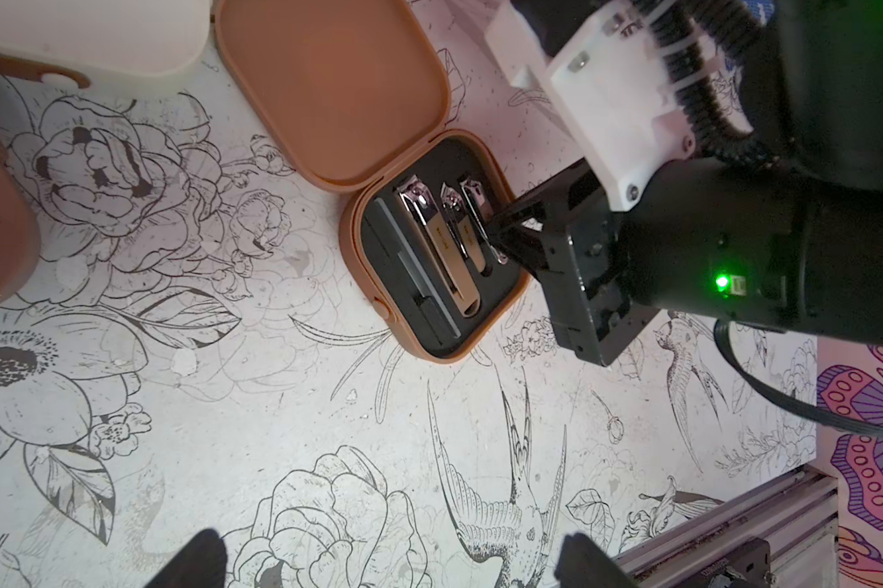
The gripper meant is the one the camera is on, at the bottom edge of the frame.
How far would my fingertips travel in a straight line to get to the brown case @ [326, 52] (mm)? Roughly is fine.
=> 230 mm.
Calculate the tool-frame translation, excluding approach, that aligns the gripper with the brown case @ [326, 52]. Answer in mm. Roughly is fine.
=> Left 37 mm, up 94 mm.
